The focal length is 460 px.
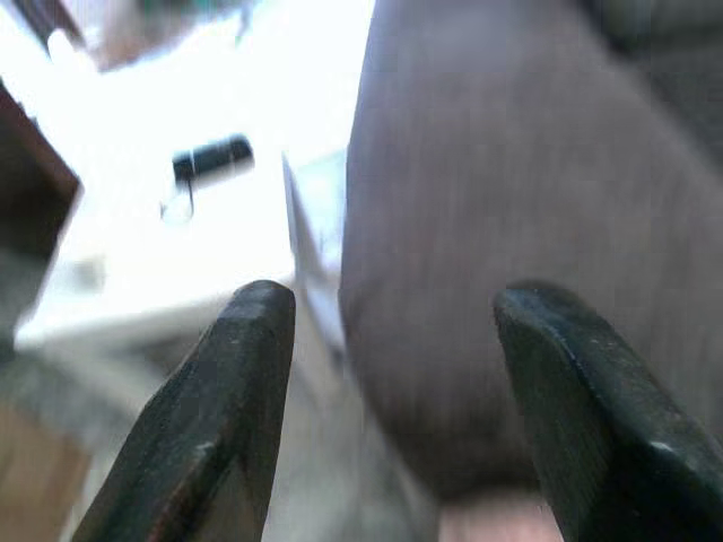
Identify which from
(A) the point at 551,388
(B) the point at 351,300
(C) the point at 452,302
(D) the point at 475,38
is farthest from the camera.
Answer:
(D) the point at 475,38

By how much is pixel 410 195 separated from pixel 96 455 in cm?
84.1

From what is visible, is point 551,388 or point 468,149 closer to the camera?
point 551,388

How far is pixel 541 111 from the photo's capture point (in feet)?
0.896

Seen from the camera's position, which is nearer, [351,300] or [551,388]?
[551,388]

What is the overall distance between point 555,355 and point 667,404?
0.017 meters

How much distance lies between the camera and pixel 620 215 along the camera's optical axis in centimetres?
22.2

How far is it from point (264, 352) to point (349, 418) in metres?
0.757

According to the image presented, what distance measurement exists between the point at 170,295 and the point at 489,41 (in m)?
0.438

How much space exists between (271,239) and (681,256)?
0.446 m

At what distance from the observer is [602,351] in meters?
0.067

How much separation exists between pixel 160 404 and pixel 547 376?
0.197 feet

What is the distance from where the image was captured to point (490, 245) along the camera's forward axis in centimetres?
21.9

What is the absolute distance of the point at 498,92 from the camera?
0.290 metres

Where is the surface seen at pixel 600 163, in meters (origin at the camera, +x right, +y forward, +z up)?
(0.127, 0.245, 0.056)

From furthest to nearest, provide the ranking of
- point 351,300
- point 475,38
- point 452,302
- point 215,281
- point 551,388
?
point 215,281
point 475,38
point 351,300
point 452,302
point 551,388

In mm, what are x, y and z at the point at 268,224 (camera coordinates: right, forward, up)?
(-124, 591, 56)

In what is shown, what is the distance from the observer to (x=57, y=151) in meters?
0.743

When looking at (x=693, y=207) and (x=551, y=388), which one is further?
(x=693, y=207)

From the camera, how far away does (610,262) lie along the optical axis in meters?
0.208

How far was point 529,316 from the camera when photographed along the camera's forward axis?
8.4 centimetres

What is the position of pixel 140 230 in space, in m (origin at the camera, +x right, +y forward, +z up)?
(-0.304, 0.619, 0.049)

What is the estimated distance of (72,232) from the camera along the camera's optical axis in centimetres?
65.4
